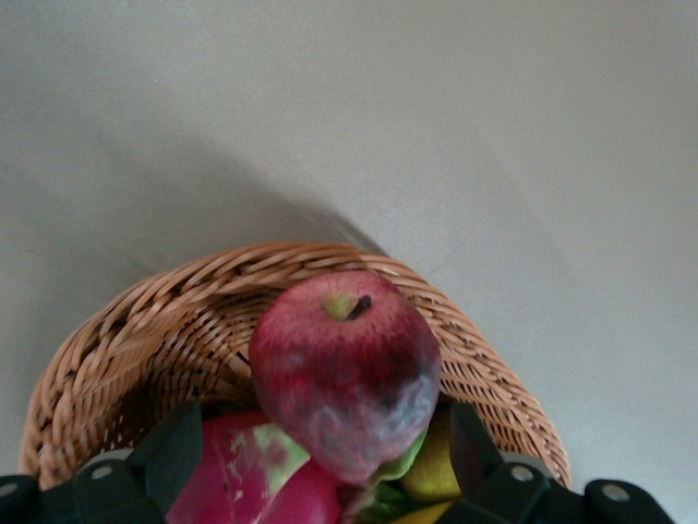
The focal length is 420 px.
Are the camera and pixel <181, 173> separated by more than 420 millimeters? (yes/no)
No

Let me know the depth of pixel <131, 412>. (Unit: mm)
223

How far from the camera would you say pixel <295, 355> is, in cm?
14.3

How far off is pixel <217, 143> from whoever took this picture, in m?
0.220

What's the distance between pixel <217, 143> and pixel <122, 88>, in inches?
1.9

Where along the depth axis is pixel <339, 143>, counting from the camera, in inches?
9.2

